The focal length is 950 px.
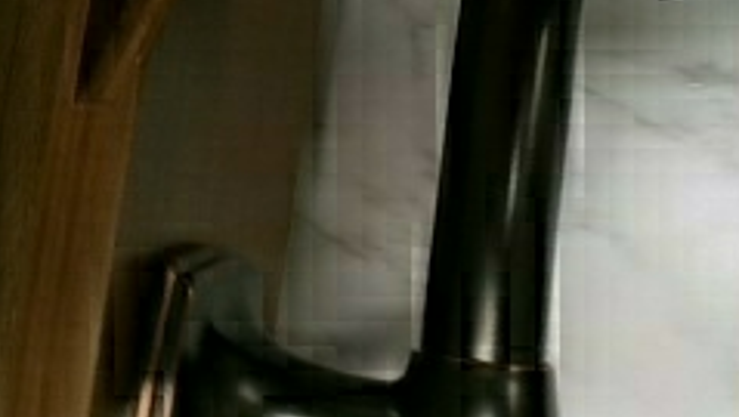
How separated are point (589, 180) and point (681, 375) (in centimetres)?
5.3

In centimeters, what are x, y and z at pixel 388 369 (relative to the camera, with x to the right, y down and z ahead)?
(0.5, 3.9, 23.9)

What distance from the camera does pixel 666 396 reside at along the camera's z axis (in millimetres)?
232

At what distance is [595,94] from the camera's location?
23.8 cm

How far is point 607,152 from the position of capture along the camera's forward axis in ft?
0.777

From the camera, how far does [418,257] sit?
0.240 metres

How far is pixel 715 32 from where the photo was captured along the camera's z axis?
0.234m

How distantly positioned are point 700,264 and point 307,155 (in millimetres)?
103

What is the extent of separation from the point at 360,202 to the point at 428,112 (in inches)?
1.12

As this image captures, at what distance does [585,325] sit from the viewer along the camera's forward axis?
0.235 metres

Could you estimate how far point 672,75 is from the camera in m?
0.235

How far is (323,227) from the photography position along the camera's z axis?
24.4cm

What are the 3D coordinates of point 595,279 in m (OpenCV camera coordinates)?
(0.056, 0.018, 0.236)

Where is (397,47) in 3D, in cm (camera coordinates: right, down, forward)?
(0.7, -4.1, 24.4)

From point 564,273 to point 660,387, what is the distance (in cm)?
3.6

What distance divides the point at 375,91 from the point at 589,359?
0.283 feet

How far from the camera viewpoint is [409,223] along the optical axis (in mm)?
240
